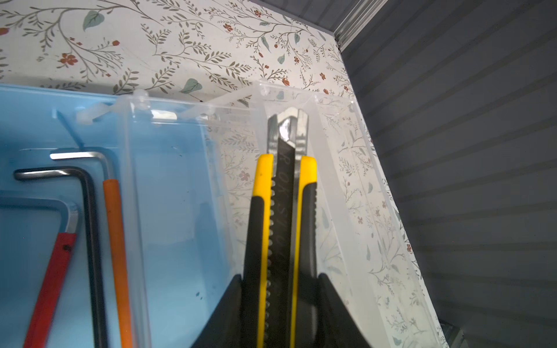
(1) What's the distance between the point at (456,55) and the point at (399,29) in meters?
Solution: ~0.143 meters
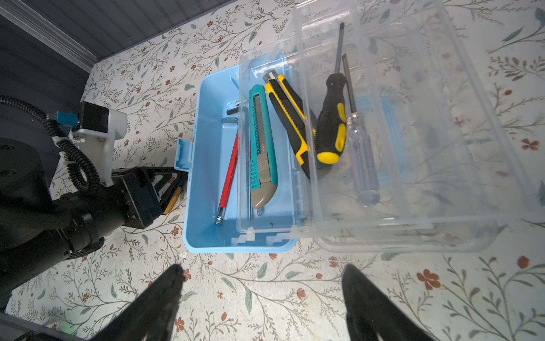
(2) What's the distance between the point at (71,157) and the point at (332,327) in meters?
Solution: ~0.342 meters
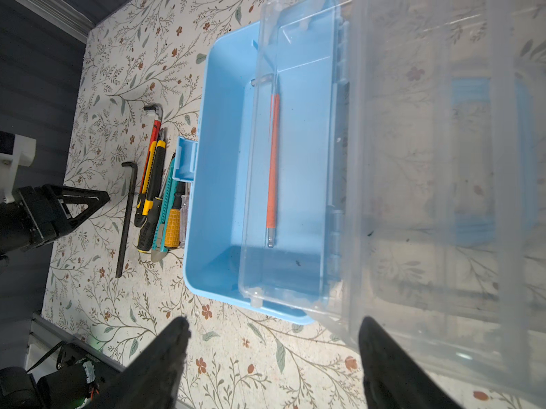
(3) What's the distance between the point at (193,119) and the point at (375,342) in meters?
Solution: ~0.381 meters
